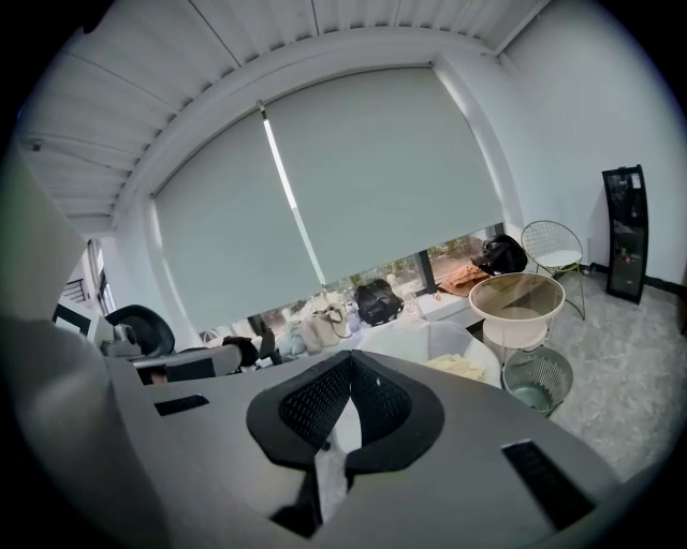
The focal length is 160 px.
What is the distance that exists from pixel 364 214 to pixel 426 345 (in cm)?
96.9

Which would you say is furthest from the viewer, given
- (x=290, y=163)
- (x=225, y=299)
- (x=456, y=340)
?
(x=225, y=299)

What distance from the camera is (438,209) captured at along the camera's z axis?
1121mm

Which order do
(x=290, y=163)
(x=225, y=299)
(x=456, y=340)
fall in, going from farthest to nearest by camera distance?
1. (x=225, y=299)
2. (x=290, y=163)
3. (x=456, y=340)

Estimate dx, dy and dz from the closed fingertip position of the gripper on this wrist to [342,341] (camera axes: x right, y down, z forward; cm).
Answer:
(-6.0, 43.9, 102.5)

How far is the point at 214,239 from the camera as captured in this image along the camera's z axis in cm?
116.2

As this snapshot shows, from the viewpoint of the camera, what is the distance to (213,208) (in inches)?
43.48

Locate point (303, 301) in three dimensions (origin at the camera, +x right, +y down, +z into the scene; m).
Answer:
(-0.534, 0.301, 1.713)

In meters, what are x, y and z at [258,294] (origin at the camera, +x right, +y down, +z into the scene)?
(-0.802, 0.171, 1.263)

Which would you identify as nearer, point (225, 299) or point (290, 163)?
point (290, 163)

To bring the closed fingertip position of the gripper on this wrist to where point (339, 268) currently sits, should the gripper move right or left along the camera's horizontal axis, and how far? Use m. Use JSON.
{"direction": "left", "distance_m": 0.086}

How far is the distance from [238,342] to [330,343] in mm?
803

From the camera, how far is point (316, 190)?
1.098 metres

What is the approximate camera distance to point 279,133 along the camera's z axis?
98.9 cm

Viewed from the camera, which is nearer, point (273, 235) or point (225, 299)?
point (273, 235)

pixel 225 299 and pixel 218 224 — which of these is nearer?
pixel 218 224

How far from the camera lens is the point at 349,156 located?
104.1 cm

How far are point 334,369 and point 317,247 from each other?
1151 millimetres

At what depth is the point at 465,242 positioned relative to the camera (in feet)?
4.823

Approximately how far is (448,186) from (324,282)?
1.249m

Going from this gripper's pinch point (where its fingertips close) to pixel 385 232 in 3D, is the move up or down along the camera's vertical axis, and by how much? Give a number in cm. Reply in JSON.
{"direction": "up", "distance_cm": 36.6}

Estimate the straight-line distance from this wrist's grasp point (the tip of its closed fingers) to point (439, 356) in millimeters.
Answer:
930

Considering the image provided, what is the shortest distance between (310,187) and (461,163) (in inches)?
48.79

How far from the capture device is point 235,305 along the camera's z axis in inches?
50.67

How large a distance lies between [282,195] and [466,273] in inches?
61.08

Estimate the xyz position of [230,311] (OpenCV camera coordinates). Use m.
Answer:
(-1.155, 0.353, 1.302)

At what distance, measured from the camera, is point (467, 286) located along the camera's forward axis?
1.083 metres
